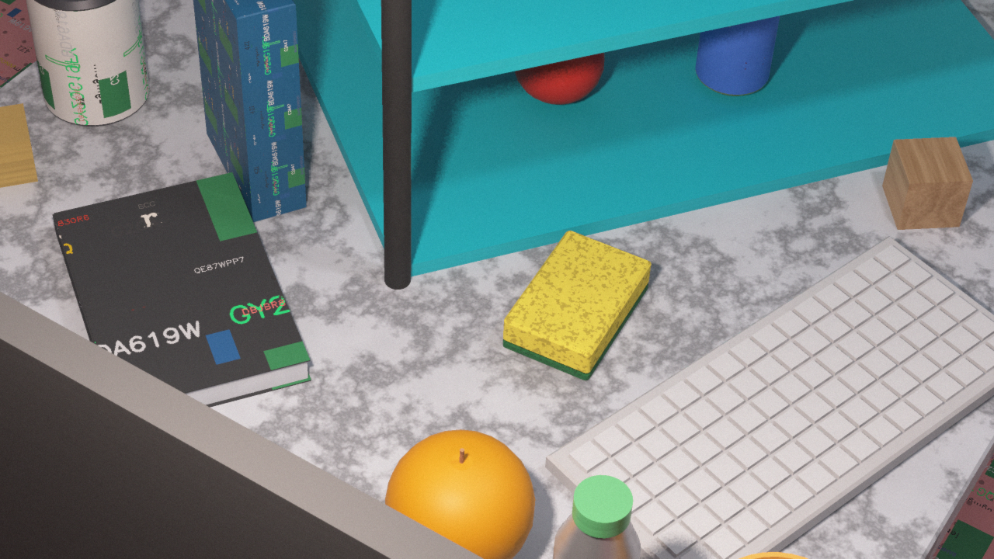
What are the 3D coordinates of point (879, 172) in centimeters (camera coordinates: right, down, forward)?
(26.6, -7.4, 132.7)

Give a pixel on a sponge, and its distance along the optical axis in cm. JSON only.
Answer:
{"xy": [576, 305], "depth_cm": 119.5}

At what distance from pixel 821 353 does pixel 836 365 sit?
0.047 ft

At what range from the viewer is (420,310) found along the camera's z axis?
1.22 m

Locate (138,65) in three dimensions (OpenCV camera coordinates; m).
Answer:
(-0.248, -0.148, 1.317)

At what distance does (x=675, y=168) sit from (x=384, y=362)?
25.9cm

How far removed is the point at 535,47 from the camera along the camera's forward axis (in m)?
1.14

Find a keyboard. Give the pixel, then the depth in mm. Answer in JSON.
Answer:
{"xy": [794, 411], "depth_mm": 1153}

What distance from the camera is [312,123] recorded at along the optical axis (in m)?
1.34

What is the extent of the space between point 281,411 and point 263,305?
74 mm

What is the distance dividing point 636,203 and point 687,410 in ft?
0.61

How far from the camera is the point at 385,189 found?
1174mm

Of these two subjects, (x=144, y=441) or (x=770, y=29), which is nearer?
(x=144, y=441)

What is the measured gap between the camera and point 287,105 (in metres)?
1.21

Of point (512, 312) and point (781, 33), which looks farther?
point (781, 33)

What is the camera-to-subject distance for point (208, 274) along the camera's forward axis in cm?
121.1

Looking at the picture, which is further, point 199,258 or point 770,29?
point 770,29

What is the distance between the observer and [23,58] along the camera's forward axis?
106.08 inches

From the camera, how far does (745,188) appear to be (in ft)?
4.26
